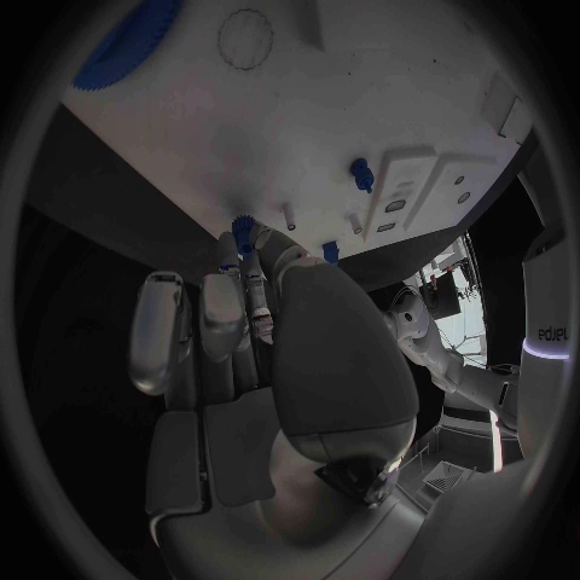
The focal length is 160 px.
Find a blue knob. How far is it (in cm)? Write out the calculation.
Pixel: (363, 175)
Endpoints: (355, 161), (370, 191)
Span in pixels = √((370 − 355)² + (191 − 161)²) = 34 px
Physical span ≈ 2.2 cm
Distance from the camera = focal length × physical span / span in pixels = 160 × 2.2 / 34 = 10.4 cm
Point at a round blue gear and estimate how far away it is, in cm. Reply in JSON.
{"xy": [242, 224], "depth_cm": 12.6}
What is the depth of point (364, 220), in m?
0.169
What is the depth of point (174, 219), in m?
0.119
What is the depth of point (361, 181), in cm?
10.1
